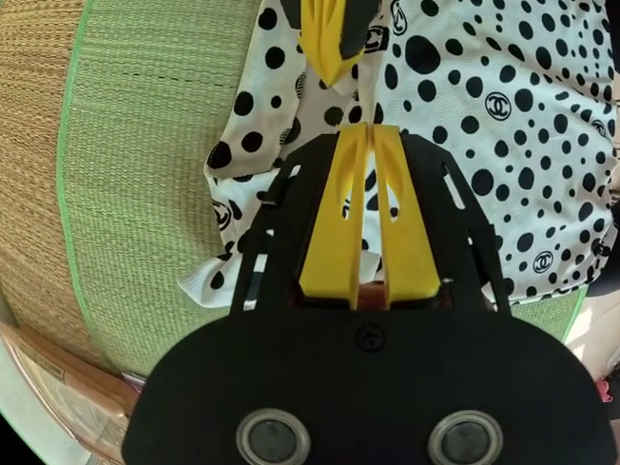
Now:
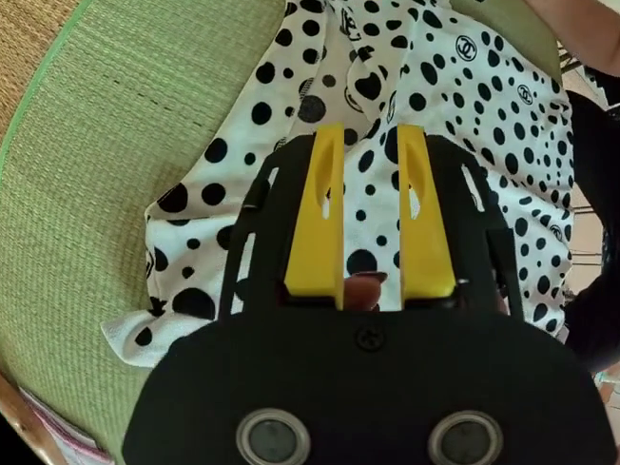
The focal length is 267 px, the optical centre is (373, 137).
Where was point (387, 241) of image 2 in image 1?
hidden
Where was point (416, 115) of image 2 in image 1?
[429, 21]
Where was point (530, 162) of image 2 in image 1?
[563, 54]
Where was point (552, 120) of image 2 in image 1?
[584, 7]
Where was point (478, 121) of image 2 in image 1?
[500, 17]
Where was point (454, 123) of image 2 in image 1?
[473, 23]
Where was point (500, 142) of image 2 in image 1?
[528, 36]
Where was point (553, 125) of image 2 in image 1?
[586, 12]
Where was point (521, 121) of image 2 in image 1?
[549, 11]
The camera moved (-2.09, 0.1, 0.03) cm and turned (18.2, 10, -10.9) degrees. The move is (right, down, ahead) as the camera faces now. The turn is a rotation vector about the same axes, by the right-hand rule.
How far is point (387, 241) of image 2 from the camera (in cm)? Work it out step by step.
Match in image 1: hidden, so can't triangulate
Depth by eye ≈ 22.3 cm
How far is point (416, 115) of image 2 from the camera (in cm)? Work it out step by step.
Match in image 1: (429, 21)
Lens distortion: too large to triangulate
Depth by eye ≈ 26.3 cm
